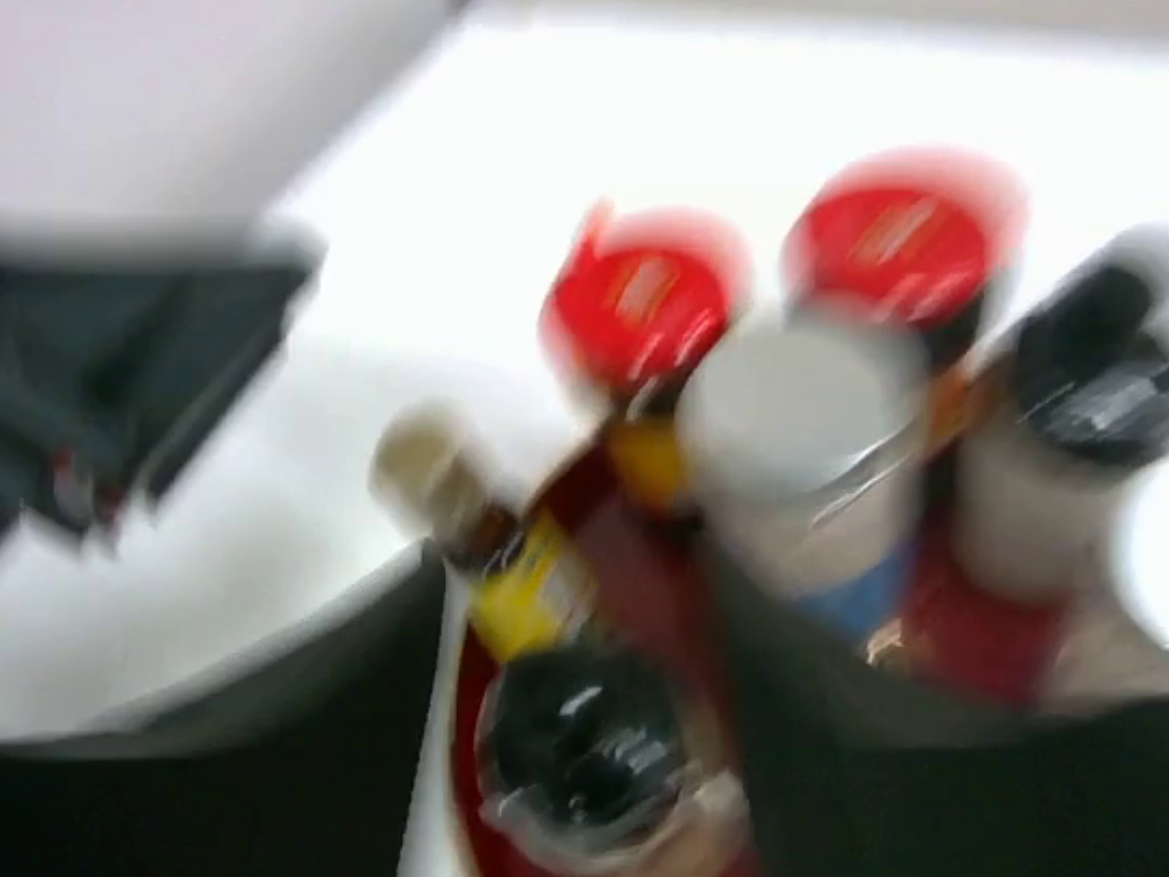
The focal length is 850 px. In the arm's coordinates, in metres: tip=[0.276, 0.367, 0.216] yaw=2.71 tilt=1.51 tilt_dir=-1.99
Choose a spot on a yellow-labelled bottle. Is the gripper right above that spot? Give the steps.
Yellow-labelled bottle: pixel (534, 589)
Spot straight below the gripper: (668, 707)
Offset right in the picture ≈ -0.050 m
Offset up in the picture ≈ 0.058 m
Picture right, in the arm's axes = (cos(yaw), sin(yaw)) = (cos(2.71), sin(2.71)) = (-0.908, 0.418)
Picture up, in the arm's axes = (-sin(yaw), cos(yaw)) = (-0.418, -0.908)
Move = offset right · picture right + offset up · picture up = -0.050 · (-0.908, 0.418) + 0.058 · (-0.418, -0.908) = (0.021, -0.074) m
Goal = tip + move = (0.276, 0.367) + (0.021, -0.074) = (0.297, 0.293) m
Distance to move = √(0.021² + (-0.074)²) = 0.077 m
Lined up (within 0.02 m)? 0.077 ≥ 0.02, so no
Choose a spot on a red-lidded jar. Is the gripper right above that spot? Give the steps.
Red-lidded jar: pixel (644, 296)
Spot straight below the gripper: (668, 707)
Offset right in the picture ≈ 0.005 m, ignoring height (the point only appears left of the landing spot because of the viewpoint)
Offset up in the picture ≈ 0.119 m
Picture right, in the arm's axes = (cos(yaw), sin(yaw)) = (cos(2.71), sin(2.71)) = (-0.908, 0.418)
Picture up, in the arm's axes = (-sin(yaw), cos(yaw)) = (-0.418, -0.908)
Move = offset right · picture right + offset up · picture up = 0.005 · (-0.908, 0.418) + 0.119 · (-0.418, -0.908) = (-0.054, -0.106) m
Goal = tip + move = (0.276, 0.367) + (-0.054, -0.106) = (0.222, 0.261) m
Distance to move = √((-0.054)² + (-0.106)²) = 0.119 m
Lined up (within 0.02 m)? 0.119 ≥ 0.02, so no
